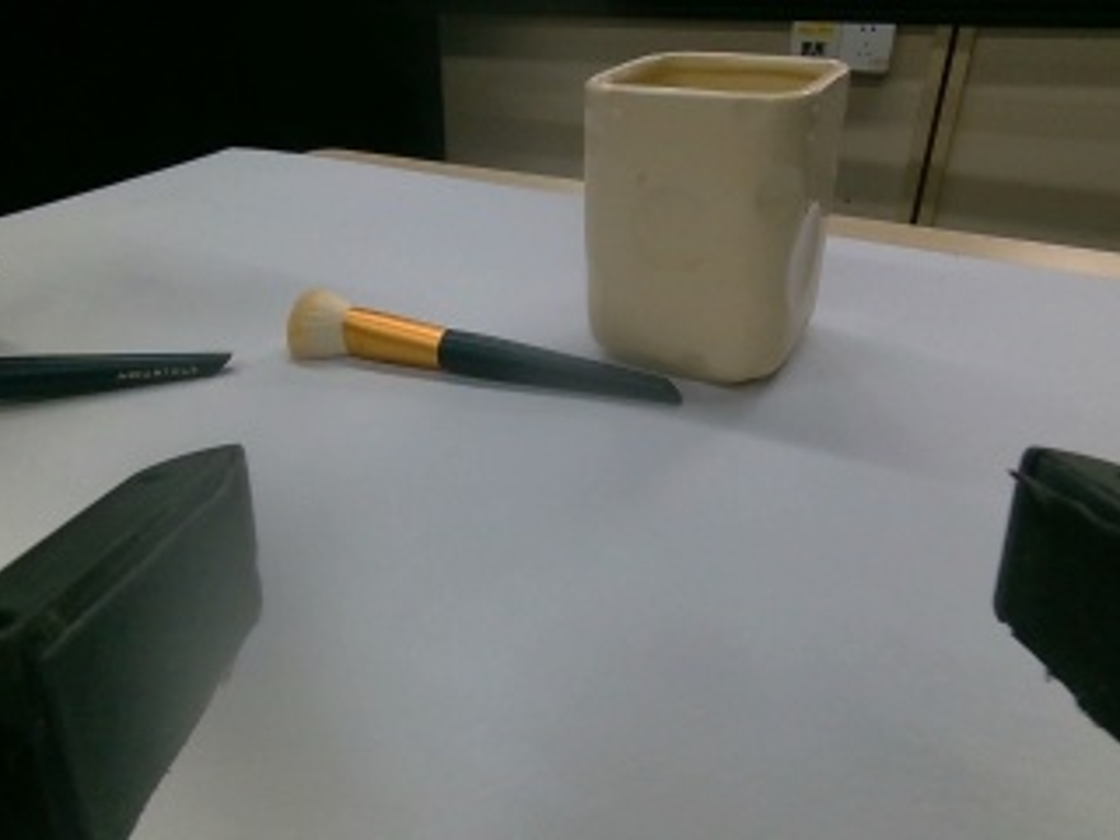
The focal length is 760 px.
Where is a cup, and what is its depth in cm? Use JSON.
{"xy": [712, 127], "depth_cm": 24.4}
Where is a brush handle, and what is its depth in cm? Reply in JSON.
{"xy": [481, 358], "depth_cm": 30.5}
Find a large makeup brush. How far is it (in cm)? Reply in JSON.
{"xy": [337, 327], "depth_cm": 32.1}
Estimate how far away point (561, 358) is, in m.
0.301
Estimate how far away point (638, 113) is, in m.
0.255
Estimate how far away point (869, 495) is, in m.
0.240
